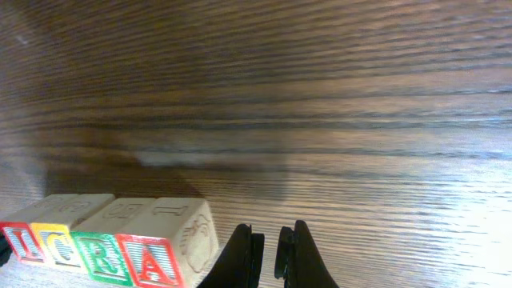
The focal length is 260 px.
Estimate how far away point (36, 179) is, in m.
0.174
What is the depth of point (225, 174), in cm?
11.9
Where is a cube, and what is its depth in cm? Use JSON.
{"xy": [52, 226], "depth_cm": 12.7}
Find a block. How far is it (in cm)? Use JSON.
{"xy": [168, 242], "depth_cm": 10.2}
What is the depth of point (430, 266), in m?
0.101
